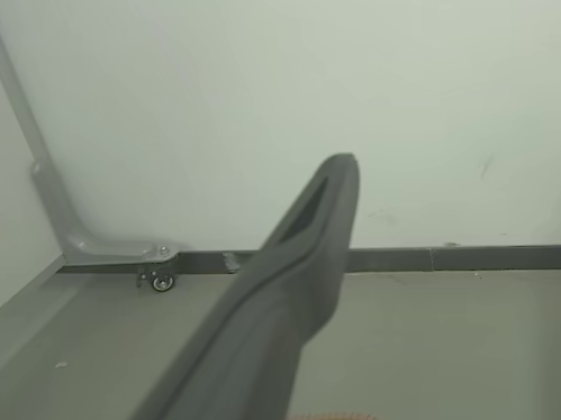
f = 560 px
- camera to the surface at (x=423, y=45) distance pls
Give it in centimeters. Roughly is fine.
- 75 centimeters.
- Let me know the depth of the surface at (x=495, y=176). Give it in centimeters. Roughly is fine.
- 82 centimeters.
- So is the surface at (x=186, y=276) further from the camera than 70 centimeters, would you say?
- Yes.
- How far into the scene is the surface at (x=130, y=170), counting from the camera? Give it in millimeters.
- 1061 millimeters.
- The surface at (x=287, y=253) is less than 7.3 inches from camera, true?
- Yes.
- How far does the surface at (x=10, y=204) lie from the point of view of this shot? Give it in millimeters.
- 1042 millimeters.
